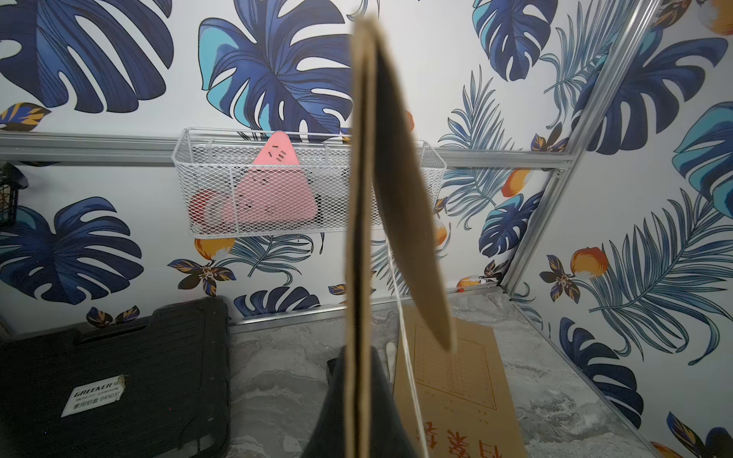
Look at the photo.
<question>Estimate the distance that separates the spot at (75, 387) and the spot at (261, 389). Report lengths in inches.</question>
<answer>Straight line: 10.5 in.</answer>
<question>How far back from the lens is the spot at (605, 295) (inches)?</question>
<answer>Roughly 23.7 in from the viewpoint.</answer>
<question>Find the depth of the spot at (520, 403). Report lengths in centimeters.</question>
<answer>Close to 52.5 cm.</answer>
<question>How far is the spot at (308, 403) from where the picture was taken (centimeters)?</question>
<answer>Depth: 47.2 cm.</answer>
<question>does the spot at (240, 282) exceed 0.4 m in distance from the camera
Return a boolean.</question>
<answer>True</answer>
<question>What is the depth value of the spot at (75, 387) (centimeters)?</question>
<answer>I'd say 37.9 cm.</answer>
